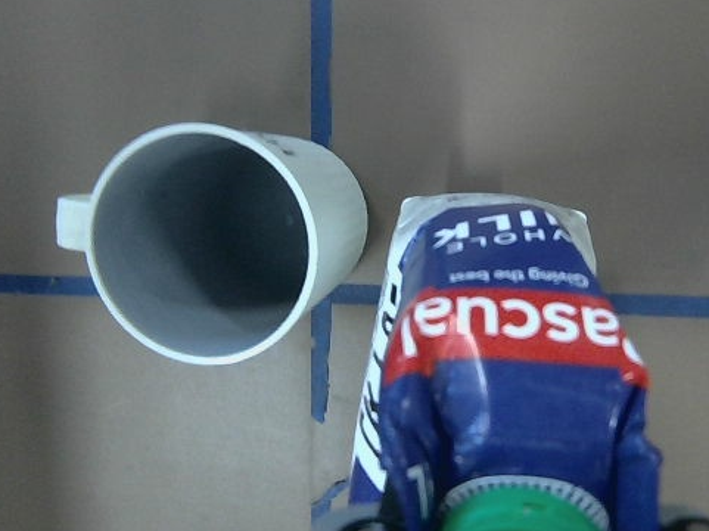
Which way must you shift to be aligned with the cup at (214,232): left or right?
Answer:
Compared with the jaws, the cup at (214,232) is off to the left.
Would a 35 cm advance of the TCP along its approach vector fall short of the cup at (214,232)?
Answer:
No
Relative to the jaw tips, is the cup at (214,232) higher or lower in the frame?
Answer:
In the frame, the cup at (214,232) appears higher than the jaw tips.
